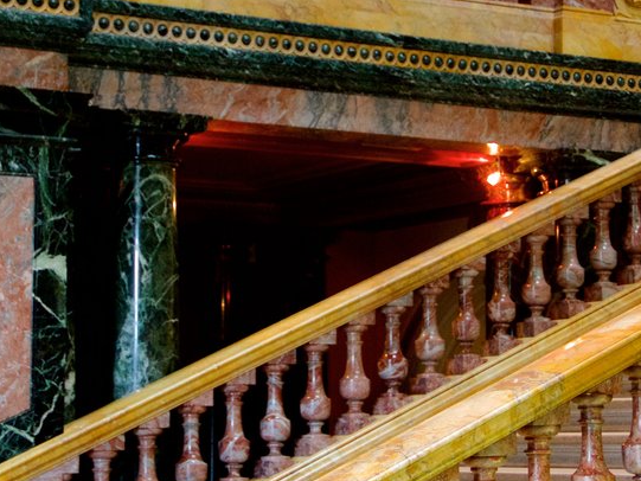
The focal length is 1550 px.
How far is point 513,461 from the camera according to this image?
19.8 ft

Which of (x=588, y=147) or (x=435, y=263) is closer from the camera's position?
(x=435, y=263)

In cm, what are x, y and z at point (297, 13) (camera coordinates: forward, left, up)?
(676, 10, 99)

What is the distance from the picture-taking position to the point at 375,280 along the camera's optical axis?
5768mm

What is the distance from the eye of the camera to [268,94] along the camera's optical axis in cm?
663

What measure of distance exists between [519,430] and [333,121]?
3.34 m

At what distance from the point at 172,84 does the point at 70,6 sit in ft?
2.33

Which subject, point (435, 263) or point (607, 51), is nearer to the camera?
point (435, 263)

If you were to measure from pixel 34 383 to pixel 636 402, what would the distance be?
2.56m

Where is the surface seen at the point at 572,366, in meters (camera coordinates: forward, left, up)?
(3.69, -0.60, -0.30)

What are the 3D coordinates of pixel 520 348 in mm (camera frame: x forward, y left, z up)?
(6093, -790, -428)

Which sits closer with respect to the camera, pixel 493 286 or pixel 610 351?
pixel 610 351

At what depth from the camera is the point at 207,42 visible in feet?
21.0

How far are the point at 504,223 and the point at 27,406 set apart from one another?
1.92 metres

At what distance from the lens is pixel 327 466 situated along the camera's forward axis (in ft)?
18.2

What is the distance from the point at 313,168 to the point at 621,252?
2.41 metres

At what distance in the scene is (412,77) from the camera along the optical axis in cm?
691

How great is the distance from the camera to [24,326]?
223 inches

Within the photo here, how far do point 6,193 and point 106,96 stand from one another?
2.47 ft

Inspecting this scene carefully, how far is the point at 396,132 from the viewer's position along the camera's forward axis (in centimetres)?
697

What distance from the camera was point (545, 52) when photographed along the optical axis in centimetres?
732

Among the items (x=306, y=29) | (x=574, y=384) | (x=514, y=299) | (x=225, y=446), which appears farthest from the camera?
(x=514, y=299)

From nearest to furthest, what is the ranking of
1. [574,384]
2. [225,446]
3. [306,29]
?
[574,384] → [225,446] → [306,29]
